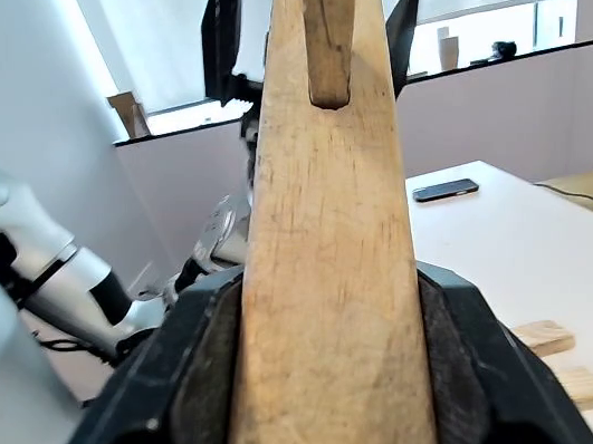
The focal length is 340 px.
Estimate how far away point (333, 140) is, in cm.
9.9
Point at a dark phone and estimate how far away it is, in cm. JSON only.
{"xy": [448, 187], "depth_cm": 89.1}
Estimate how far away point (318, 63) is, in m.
0.096
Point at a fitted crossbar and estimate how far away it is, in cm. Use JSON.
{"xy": [330, 38], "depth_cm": 9.1}
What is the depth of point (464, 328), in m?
0.062
